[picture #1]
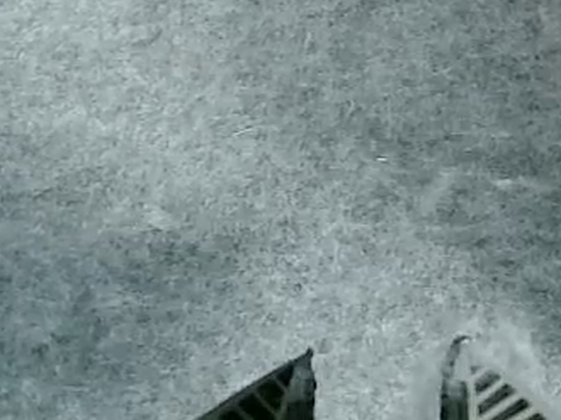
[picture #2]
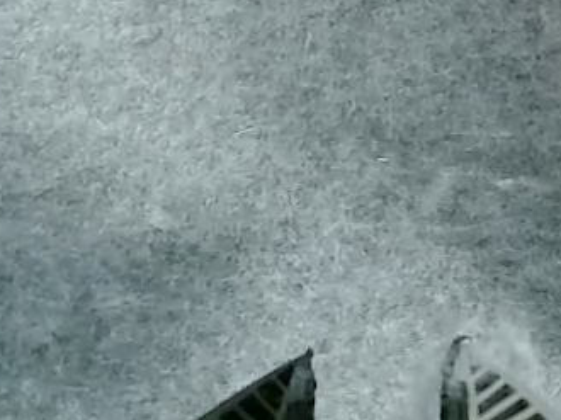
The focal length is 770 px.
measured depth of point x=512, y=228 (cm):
20.9
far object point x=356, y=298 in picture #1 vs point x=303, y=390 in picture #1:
point x=356, y=298 in picture #1
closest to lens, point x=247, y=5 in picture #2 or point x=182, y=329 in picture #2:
point x=182, y=329 in picture #2
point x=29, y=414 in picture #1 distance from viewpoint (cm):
20.6
